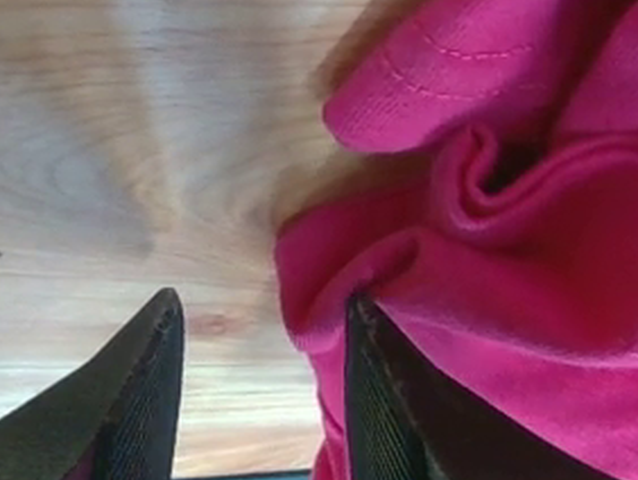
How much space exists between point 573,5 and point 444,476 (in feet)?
0.190

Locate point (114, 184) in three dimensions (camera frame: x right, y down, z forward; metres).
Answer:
(-0.031, -0.008, 0.132)

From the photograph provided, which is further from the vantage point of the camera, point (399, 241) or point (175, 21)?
point (399, 241)

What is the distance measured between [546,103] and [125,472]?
0.074 meters

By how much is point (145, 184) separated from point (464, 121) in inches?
1.92

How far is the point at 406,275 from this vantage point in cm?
14.0

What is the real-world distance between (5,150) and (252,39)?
0.038 meters

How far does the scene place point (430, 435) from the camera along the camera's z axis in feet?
0.292

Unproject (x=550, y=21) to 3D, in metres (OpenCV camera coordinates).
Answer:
(0.028, -0.026, 0.106)

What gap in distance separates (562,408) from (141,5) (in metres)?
0.096

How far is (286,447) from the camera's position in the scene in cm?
28.5

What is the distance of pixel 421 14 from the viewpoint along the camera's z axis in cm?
10.6

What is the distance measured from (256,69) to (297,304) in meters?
0.055

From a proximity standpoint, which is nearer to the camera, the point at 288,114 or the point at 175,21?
the point at 175,21

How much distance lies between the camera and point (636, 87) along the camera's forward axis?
10.8 cm

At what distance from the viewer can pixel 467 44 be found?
0.346ft

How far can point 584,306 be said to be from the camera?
4.88 inches

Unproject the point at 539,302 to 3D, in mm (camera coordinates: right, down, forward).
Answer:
(31, 9, 127)

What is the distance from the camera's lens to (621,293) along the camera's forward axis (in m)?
0.119

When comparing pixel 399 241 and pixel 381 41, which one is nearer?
pixel 381 41

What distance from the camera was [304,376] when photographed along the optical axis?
22.9 cm
